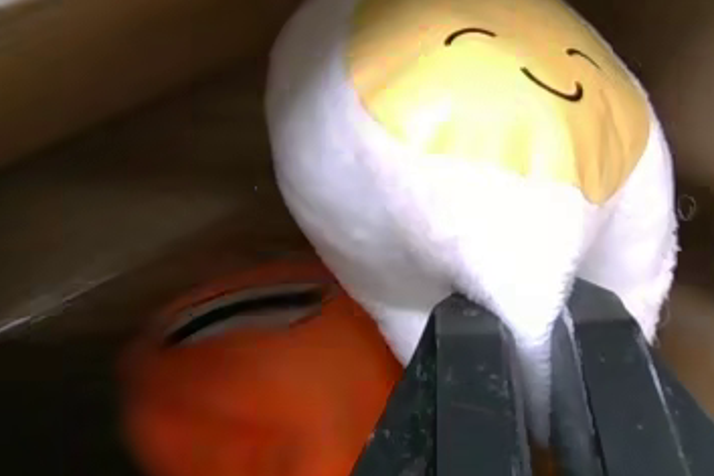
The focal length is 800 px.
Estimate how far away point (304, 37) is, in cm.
11.1
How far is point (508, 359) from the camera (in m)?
0.076
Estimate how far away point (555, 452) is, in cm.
7.3
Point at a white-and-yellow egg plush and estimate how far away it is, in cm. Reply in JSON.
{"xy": [482, 138], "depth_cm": 9.2}
